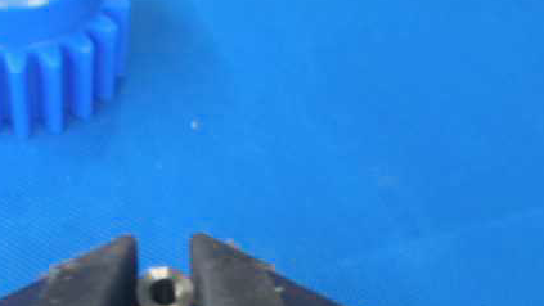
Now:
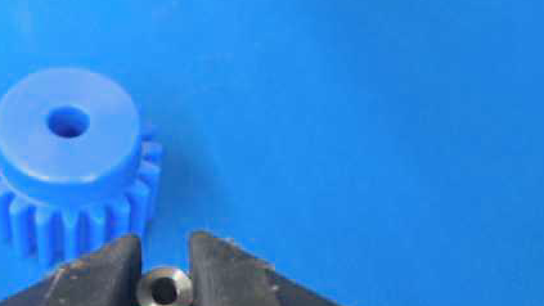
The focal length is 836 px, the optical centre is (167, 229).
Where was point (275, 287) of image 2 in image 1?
on the gripper
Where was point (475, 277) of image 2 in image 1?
[518, 135]
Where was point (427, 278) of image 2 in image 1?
[462, 137]
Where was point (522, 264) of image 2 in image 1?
out of view
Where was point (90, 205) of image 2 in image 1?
[41, 44]
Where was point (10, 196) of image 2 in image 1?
out of view
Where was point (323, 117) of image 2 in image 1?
out of view
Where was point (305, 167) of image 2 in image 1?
[306, 15]
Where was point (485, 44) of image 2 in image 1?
out of view
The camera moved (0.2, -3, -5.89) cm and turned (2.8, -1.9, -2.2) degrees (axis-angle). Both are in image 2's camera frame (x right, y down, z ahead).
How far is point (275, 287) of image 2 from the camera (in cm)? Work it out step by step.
Same point in image 1: it moves with the camera, so can't triangulate
Depth ≈ 11.4 cm
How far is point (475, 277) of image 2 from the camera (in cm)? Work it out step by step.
Same point in image 1: (518, 135)
Lens distortion: small
Without the rotation = (518, 135) rotated by (-2.8, 1.9, 2.2) degrees = (552, 189)
Shift in y = 189 − 277 = -88 px
Pixels from centre = 189 − 229 = -40 px
Depth = (focal length × move down − pixels from centre × move ahead) ÷ shift = (836 × (-3) − (-40) × (-5.89)) ÷ (-88) = (-2508 − 235.6) ÷ (-88) = -2743.6 ÷ (-88) = 31.2 cm
